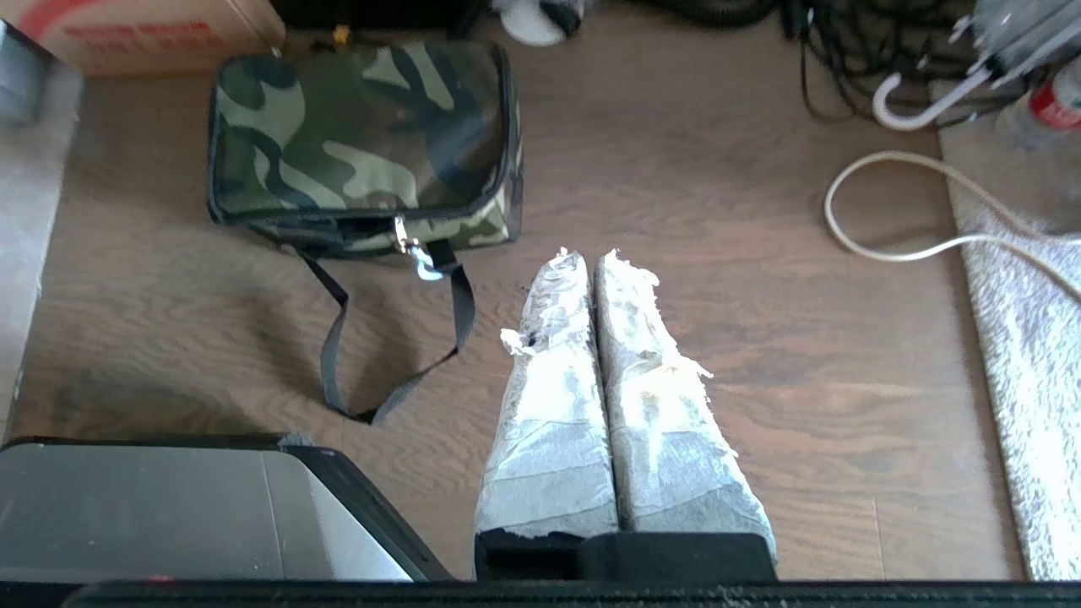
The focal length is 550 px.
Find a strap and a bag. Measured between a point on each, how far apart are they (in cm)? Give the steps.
Strap: at (444, 263), depth ≈ 58.2 cm
Bag: at (366, 136), depth ≈ 56.0 cm
Difference in the image plane ≈ 15.1 cm
Depth difference = 58.2 − 56.0 = 2.2 cm
Total distance = √(difference in the image plane² + depth difference²) = √(15.1² + 2.2²) = 15.3 cm
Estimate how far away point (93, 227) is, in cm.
75.9
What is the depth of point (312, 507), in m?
0.405
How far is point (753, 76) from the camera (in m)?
0.745
